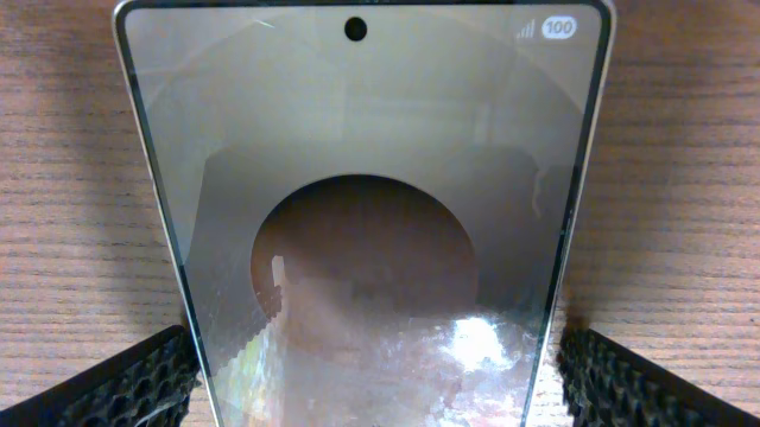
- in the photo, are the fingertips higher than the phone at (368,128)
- no
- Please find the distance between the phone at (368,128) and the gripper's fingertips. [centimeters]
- 5.6cm
